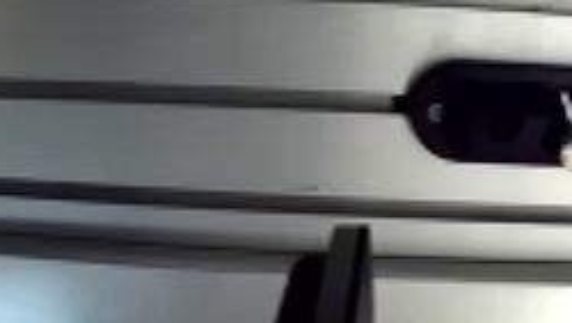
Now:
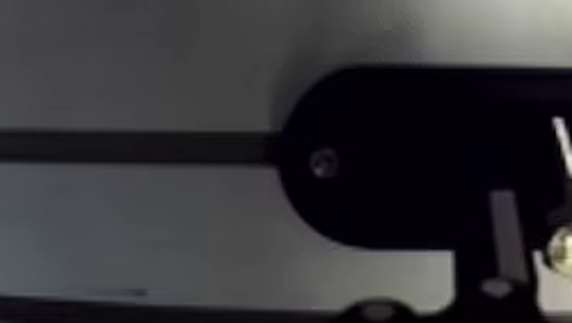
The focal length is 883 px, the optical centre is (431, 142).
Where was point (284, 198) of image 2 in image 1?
[410, 132]
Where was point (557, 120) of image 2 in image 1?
[563, 93]
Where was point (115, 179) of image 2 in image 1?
[307, 119]
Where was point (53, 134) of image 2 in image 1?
[266, 91]
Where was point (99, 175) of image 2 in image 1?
[297, 116]
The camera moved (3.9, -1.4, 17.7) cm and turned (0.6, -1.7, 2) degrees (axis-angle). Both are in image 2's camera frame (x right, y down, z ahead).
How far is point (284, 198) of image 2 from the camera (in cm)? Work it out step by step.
In image 1: (410, 132)
Lens distortion: small
Corrected for the turn = (410, 132) rotated by (-0.6, 1.7, -2) degrees = (436, 142)
Shift in x = 436 − 284 = 152 px
Pixels from centre = 436 − 431 = 5 px
Depth = (focal length × move right − pixels from centre × move ahead) ÷ shift = (883 × 3.9 − 5 × 17.7) ÷ 152 = (3443.7 − 88.5) ÷ 152 = 3355.2 ÷ 152 = 22.1 cm
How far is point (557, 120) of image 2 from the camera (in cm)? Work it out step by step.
In image 1: (563, 93)
Lens distortion: small
Corrected for the turn = (563, 93) rotated by (-0.6, 1.7, -2) degrees = (588, 97)
Shift in x = 588 − 557 = 31 px
Pixels from centre = 588 − 431 = 157 px
Depth = (focal length × move right − pixels from centre × move ahead) ÷ shift = (883 × 3.9 − 157 × 17.7) ÷ 31 = (3443.7 − 2778.9) ÷ 31 = 664.8 ÷ 31 = 21.4 cm
